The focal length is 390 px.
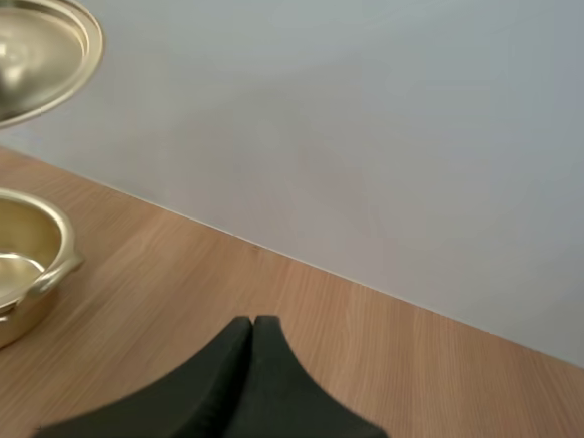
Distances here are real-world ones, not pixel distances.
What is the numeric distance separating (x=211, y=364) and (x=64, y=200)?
486 millimetres

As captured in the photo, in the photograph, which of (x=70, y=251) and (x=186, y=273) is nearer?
(x=70, y=251)

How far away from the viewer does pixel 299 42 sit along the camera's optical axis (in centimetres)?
37.1

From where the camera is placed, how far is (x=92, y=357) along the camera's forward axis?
331 mm

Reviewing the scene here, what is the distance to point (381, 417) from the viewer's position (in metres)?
0.35

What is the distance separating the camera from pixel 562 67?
32.2cm

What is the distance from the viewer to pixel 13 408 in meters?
0.28

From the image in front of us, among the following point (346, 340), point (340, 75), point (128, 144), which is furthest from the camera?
point (128, 144)

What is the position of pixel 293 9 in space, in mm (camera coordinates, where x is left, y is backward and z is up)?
(-1, -358, 193)

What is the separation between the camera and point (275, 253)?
19.79 inches

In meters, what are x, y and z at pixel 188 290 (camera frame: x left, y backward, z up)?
(0.111, -0.418, -0.076)

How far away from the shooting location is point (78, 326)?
1.152 ft

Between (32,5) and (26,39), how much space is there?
2.9 centimetres

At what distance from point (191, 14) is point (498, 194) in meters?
0.36

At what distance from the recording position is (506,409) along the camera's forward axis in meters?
0.39

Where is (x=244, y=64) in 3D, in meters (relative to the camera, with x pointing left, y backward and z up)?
(0.048, -0.396, 0.156)

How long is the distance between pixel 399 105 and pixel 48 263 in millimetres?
368

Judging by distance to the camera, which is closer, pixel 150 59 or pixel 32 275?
pixel 32 275

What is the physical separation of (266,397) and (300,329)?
35.6cm

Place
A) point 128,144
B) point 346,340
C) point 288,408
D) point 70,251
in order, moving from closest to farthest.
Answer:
point 288,408, point 70,251, point 346,340, point 128,144

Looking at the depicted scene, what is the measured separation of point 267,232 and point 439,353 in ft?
0.81

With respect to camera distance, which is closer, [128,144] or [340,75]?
[340,75]

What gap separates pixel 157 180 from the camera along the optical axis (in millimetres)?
501
